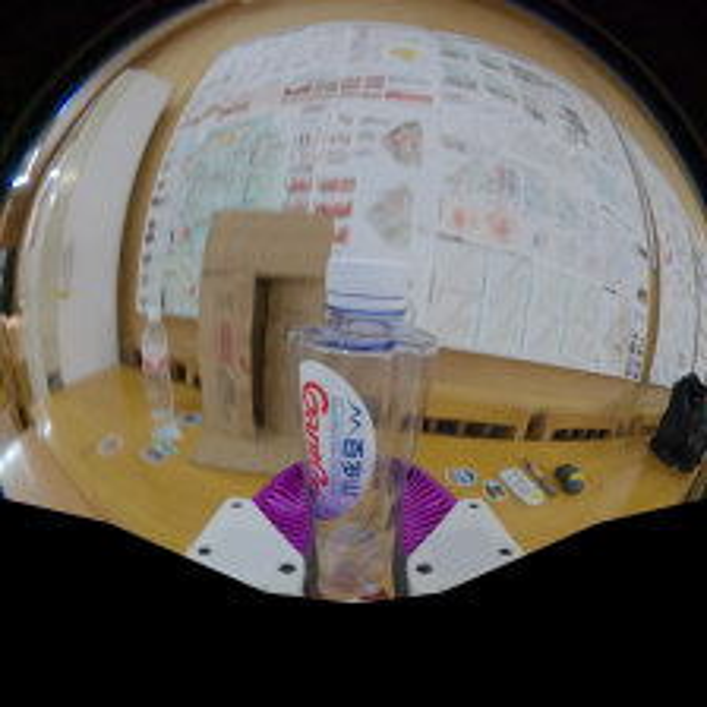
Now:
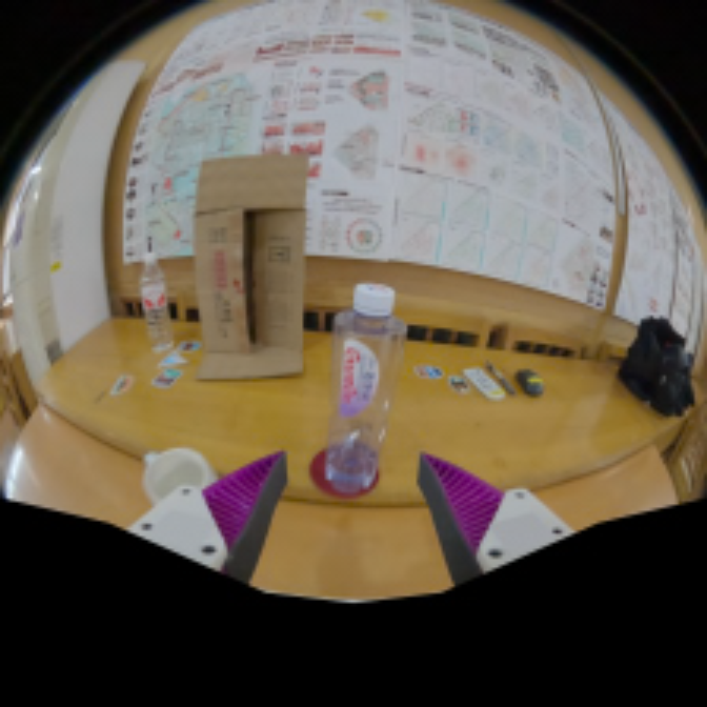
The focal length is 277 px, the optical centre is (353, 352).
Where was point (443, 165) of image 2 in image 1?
[483, 232]
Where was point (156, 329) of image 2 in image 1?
[156, 391]
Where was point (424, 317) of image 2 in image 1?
[457, 408]
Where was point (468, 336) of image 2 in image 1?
[504, 428]
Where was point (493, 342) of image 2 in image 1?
[531, 433]
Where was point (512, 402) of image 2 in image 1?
[552, 505]
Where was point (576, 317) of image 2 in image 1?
[613, 394]
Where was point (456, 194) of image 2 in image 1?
[496, 266]
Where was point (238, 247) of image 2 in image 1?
[246, 319]
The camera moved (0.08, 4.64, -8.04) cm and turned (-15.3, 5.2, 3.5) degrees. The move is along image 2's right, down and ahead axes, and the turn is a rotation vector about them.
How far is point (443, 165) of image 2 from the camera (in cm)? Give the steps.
In image 1: (483, 232)
Lens distortion: too large to triangulate
Depth by eye ≈ 53.4 cm
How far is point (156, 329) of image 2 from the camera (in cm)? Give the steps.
In image 1: (156, 391)
Lens distortion: too large to triangulate
Depth by eye ≈ 50.0 cm
